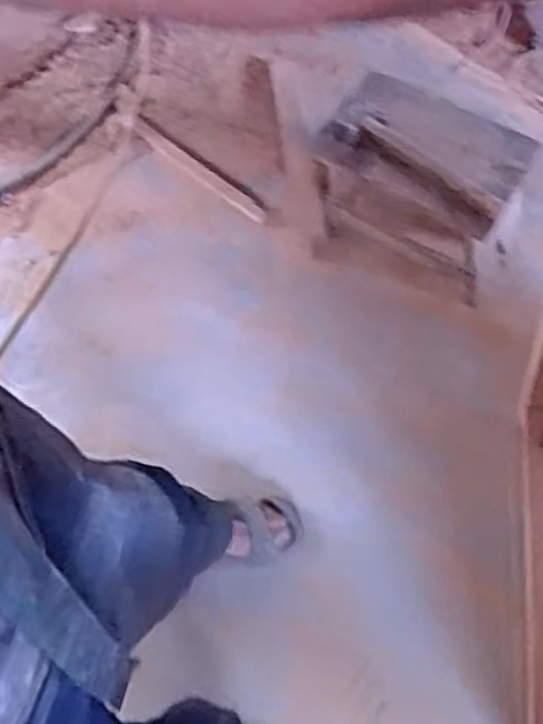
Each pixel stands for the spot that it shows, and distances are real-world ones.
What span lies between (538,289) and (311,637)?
2.404 feet

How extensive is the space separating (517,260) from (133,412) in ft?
2.59

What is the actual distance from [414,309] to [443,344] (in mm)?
88

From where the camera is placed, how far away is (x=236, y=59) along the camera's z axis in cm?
186.3

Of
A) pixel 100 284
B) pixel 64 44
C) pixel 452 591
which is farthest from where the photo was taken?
pixel 64 44

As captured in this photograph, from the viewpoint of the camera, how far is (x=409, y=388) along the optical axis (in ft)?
4.71

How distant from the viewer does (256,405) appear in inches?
58.81

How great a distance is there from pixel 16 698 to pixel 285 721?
0.87m

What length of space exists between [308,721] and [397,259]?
0.77 meters

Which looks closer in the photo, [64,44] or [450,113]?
[450,113]

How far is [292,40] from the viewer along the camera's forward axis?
175.5cm

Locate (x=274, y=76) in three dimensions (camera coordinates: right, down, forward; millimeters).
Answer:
(6, -688, 1802)

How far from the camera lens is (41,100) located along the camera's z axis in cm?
185.3

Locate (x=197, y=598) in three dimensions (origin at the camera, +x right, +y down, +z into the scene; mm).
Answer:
(-111, 371, 1354)

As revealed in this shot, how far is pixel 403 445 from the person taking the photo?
1.41 meters

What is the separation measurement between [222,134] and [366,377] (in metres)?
0.69

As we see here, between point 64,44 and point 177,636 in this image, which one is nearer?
point 177,636

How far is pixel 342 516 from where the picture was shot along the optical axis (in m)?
1.40

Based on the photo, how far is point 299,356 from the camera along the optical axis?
1502 millimetres

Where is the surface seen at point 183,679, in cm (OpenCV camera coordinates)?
(-12.5, 46.9, 128.8)

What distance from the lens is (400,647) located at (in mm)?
1284

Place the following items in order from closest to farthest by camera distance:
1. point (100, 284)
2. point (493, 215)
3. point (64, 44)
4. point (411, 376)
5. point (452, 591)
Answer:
1. point (493, 215)
2. point (452, 591)
3. point (411, 376)
4. point (100, 284)
5. point (64, 44)

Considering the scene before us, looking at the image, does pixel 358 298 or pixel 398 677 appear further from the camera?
pixel 358 298
